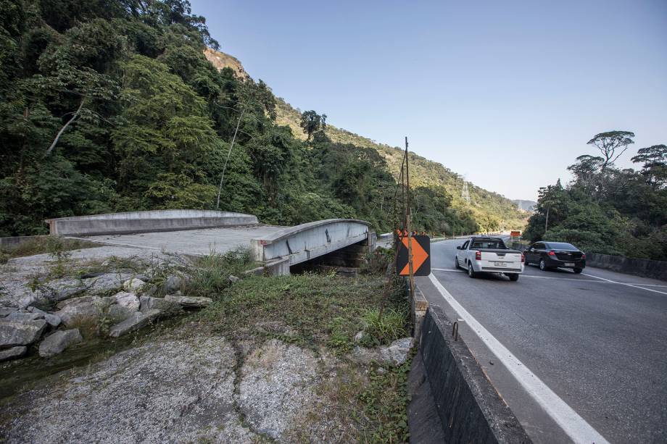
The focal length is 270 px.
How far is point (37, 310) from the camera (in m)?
4.160
